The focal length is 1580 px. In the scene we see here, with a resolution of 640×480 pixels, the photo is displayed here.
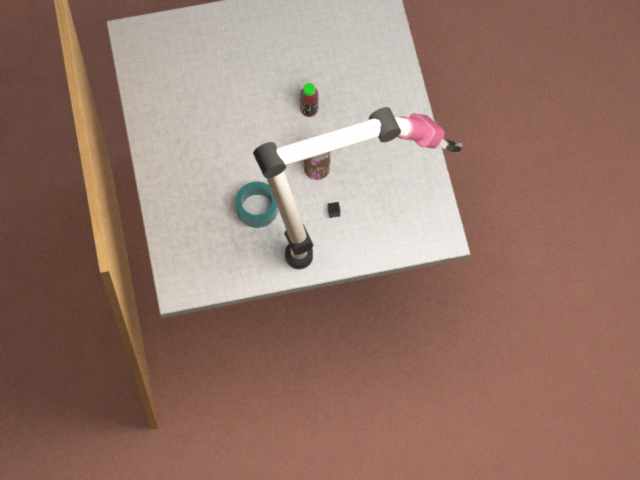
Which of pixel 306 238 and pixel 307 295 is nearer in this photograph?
pixel 306 238

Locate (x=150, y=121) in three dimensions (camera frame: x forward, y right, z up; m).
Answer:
(4.032, -0.433, 0.303)

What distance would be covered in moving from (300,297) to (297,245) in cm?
106.2

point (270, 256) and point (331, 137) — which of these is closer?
point (331, 137)

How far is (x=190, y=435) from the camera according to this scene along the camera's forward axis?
4634 millimetres

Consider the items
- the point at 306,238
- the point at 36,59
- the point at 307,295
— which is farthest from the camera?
the point at 36,59

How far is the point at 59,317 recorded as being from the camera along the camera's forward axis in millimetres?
4774

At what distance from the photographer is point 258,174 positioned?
3.976 metres

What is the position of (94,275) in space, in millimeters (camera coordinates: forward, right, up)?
(4828, -690, -109)

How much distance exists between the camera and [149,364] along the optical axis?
4718 mm

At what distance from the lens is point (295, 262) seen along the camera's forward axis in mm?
3846

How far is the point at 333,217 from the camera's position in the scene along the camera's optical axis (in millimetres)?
3931

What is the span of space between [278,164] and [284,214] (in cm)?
29.8

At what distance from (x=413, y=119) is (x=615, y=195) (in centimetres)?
165.4

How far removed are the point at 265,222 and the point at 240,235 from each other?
71 mm

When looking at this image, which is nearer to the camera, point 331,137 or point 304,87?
point 331,137

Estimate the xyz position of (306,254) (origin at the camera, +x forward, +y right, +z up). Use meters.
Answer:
(3.850, -0.033, -0.035)

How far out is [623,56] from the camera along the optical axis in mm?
5139

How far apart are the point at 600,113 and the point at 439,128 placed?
5.498 feet

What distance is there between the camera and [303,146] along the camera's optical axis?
3326mm

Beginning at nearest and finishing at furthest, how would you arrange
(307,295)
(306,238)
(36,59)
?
(306,238)
(307,295)
(36,59)

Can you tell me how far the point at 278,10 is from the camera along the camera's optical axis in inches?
163.88

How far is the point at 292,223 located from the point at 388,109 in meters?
0.399
